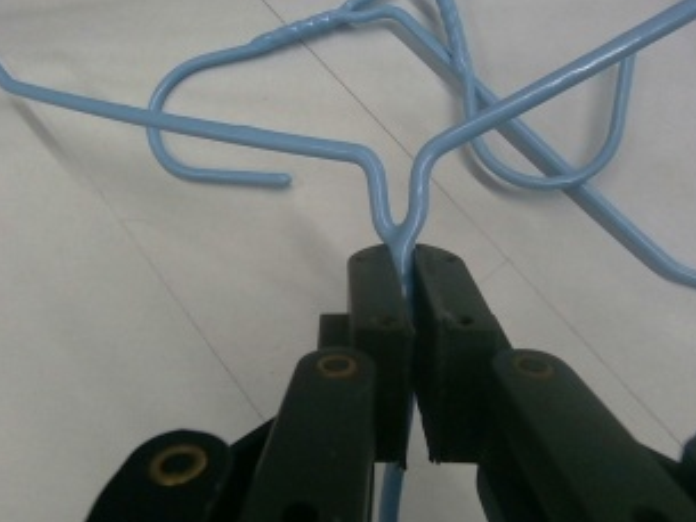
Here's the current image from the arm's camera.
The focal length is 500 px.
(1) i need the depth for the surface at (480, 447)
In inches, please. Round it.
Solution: About 3 in
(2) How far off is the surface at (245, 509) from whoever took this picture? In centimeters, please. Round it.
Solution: About 5 cm
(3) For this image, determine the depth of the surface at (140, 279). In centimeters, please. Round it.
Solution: About 17 cm
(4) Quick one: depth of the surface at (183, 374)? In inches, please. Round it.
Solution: About 6 in
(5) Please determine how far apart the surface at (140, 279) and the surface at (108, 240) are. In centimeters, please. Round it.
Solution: About 2 cm
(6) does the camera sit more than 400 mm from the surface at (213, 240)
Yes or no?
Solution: No
